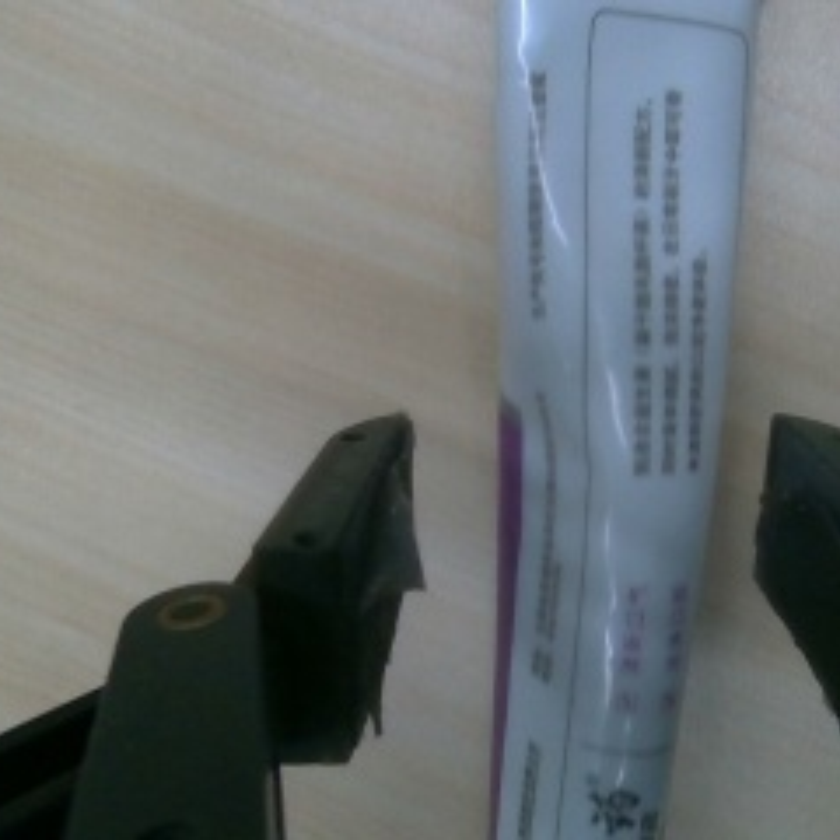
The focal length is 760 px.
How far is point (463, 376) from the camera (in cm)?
13.7
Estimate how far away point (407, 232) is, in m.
0.13
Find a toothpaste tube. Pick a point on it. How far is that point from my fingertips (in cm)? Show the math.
Where the fingertips would meet: pixel (581, 464), depth ≈ 11.2 cm
Toothpaste tube: pixel (628, 71), depth ≈ 10.3 cm
Forward = object depth - fingertip depth = 10.3 - 11.2 = -0.9 cm
Right of the fingertips ≈ 0.6 cm
Down from the fingertips ≈ -5.4 cm
Total distance = √(forward² + right² + down²) = √((-0.9)² + 0.6² + (-5.4)²) = 5.5 cm
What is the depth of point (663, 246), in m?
0.11
